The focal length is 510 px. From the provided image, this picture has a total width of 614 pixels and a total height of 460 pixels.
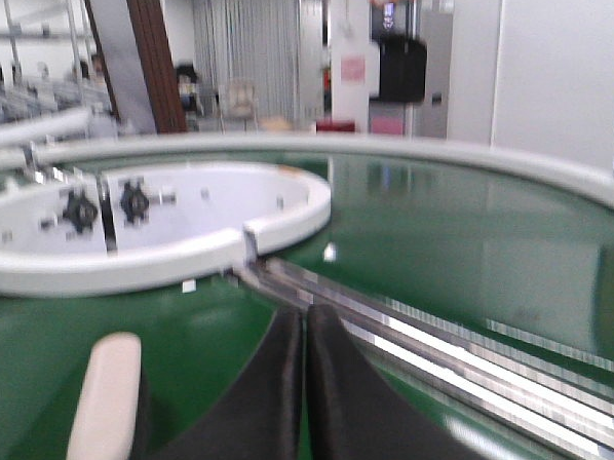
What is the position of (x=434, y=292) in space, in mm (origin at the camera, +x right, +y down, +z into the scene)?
(151, 73, 607)

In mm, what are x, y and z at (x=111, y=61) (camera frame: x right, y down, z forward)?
(-868, -752, 2241)

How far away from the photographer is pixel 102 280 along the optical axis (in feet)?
2.00

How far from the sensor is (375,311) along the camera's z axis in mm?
564

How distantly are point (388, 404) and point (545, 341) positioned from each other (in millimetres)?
476

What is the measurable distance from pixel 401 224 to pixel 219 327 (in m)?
0.42

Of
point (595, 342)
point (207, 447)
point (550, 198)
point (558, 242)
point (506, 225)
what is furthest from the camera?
point (550, 198)

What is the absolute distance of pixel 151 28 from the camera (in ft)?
6.40

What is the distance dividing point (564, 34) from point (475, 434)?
131.96 inches

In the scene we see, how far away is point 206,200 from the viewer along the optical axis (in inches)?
45.94

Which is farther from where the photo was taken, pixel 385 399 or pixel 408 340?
pixel 408 340

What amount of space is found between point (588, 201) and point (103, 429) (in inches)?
36.57

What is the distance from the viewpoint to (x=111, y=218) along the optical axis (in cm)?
110.7

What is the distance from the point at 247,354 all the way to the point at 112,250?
2.412ft

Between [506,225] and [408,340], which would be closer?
[408,340]

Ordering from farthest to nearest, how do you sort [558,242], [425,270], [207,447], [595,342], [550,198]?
[550,198]
[558,242]
[425,270]
[595,342]
[207,447]

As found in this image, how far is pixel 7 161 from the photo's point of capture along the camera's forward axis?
4.644ft

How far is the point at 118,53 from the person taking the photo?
2153 millimetres

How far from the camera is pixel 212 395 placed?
429 millimetres

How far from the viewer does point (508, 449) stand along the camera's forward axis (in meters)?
0.35

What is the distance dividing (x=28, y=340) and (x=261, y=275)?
272 mm

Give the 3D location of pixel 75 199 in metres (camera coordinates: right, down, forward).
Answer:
(-0.468, -0.062, 1.027)

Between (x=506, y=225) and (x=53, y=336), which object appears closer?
(x=53, y=336)
